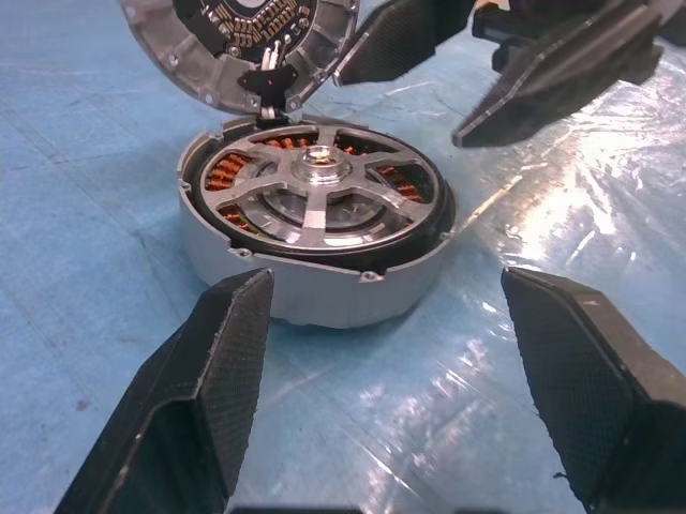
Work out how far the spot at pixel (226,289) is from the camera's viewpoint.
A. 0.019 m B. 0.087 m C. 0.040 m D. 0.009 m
B
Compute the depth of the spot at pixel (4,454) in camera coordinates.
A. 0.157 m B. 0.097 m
B
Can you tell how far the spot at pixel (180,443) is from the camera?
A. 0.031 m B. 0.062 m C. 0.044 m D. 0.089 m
B
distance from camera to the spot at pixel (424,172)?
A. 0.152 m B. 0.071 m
A
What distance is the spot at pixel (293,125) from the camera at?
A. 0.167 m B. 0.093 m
A
